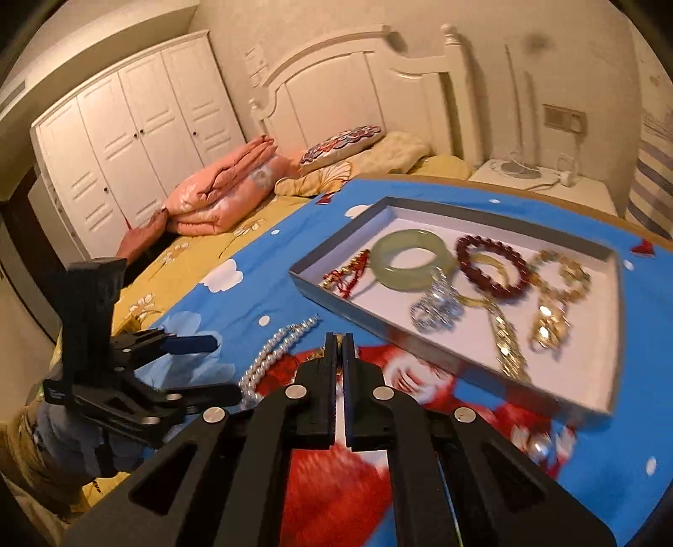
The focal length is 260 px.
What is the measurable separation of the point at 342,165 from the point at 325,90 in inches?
24.33

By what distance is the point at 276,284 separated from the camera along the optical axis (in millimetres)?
297

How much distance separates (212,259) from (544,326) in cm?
92.3

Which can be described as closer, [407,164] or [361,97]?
[407,164]

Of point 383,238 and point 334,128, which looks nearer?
point 383,238

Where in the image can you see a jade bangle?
(410, 261)

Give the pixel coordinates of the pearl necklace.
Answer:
(274,354)

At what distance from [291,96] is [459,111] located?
3.366ft

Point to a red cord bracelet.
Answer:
(349, 274)

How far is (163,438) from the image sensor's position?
100 mm

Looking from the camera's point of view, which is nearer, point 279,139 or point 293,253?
point 293,253

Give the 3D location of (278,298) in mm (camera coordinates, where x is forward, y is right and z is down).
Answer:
(277, -66, 22)

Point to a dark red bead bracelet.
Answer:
(492, 269)

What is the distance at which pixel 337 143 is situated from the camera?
0.897 meters

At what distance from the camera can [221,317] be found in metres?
0.280

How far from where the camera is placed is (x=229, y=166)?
100.9 cm

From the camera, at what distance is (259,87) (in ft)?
4.651

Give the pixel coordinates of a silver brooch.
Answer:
[438,307]

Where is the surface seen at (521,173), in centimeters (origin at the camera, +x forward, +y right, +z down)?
(64.7, 60.2, -34.4)

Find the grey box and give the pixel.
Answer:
(337, 290)

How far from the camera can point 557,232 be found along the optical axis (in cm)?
18.4

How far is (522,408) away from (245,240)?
0.864 m
